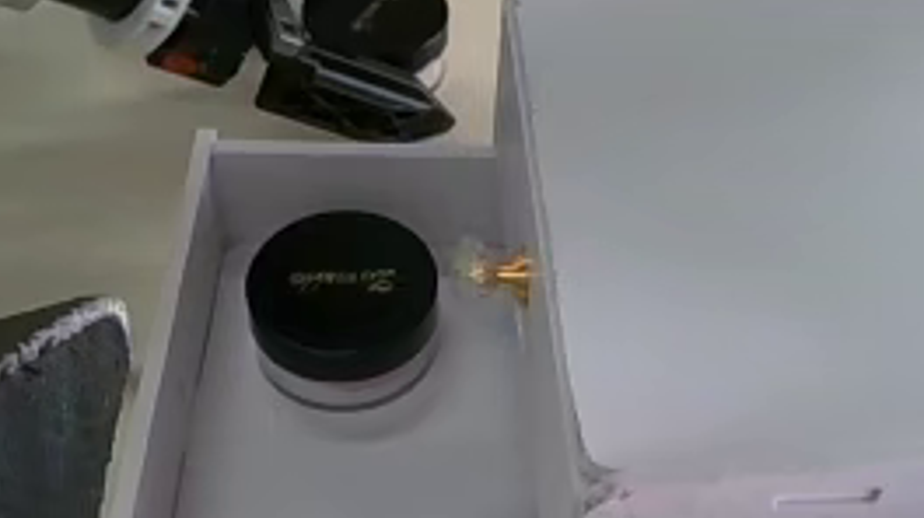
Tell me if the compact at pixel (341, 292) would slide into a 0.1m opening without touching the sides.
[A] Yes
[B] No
[A]
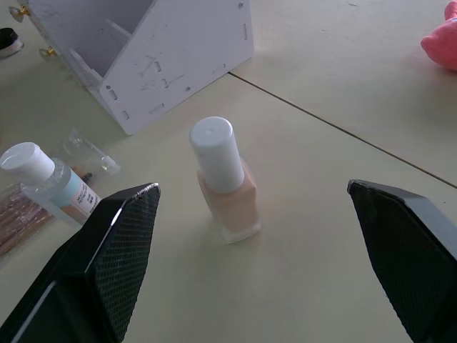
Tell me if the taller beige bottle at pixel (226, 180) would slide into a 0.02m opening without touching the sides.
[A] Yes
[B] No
[B]
